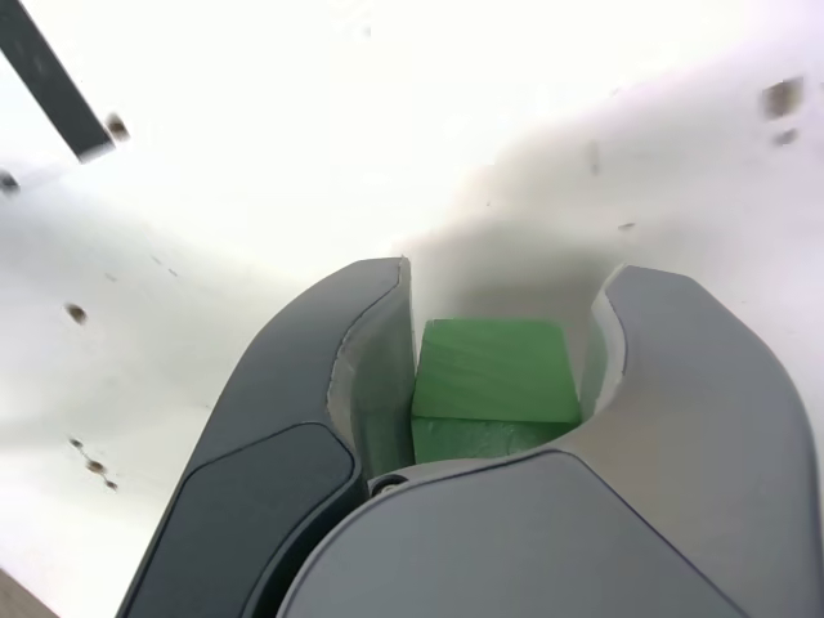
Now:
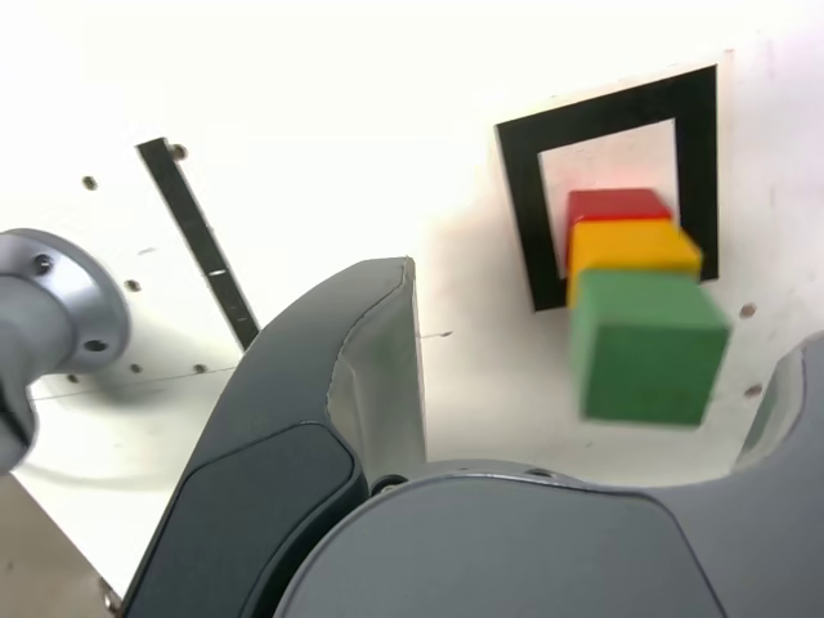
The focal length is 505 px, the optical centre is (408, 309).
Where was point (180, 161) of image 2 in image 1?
out of view
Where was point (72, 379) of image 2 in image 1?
out of view
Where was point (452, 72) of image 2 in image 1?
out of view
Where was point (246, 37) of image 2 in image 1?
out of view
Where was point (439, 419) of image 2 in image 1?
[382, 212]
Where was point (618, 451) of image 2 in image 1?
[676, 229]
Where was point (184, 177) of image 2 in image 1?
out of view
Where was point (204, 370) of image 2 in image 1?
[13, 184]
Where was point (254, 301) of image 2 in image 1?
[48, 24]
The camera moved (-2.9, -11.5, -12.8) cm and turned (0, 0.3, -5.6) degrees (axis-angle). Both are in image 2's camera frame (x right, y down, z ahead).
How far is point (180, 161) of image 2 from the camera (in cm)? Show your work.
Same point in image 1: out of view, so can't triangulate
Depth ~ 27.6 cm
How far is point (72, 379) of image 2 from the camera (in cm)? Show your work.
Same point in image 1: out of view, so can't triangulate
Depth ~ 37.3 cm
